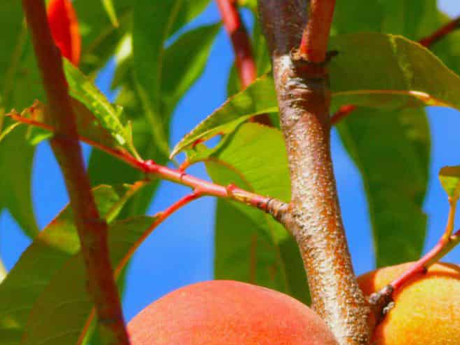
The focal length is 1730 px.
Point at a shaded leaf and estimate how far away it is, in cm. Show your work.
Position in the image: (392, 177)
Edge pixels: (383, 111), (404, 261)
Apparent size = √((404 − 383)² + (261 − 111)²) = 151 px
Actual size ≈ 5.5 cm
Depth = focal length × actual size / apparent size = 1730 × 5.5 / 151 = 63.0 cm
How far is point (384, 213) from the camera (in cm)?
62.8
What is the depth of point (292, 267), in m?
0.560
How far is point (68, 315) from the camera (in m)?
0.494
